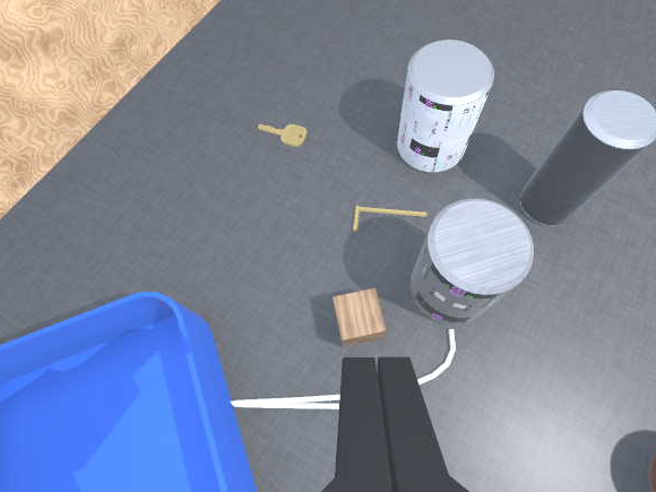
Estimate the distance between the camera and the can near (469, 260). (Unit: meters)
around 0.274 meters

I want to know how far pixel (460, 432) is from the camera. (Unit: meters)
around 0.332 meters

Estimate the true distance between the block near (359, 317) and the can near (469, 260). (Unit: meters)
around 0.107 meters

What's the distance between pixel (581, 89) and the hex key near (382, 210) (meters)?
around 0.285 meters

